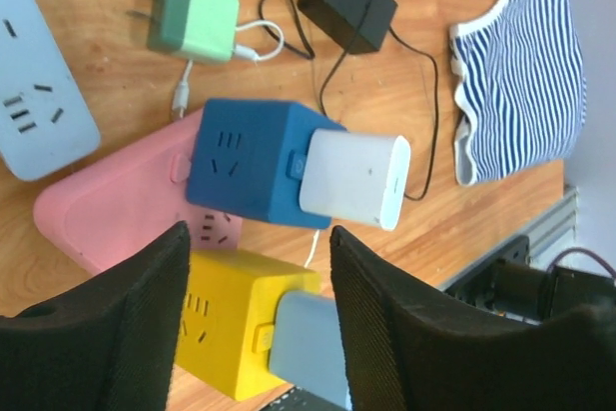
If the white charger at pixel (357, 164) and the yellow cube at pixel (240, 281) were both pushed rightward across the camera's view, which of the yellow cube at pixel (240, 281) or the white charger at pixel (357, 164) would be in the lead?
=> the white charger
If the white charger at pixel (357, 164) and the yellow cube at pixel (240, 281) traded places, would the yellow cube at pixel (240, 281) end up to the left or right of the white charger at pixel (357, 164)?
=> right
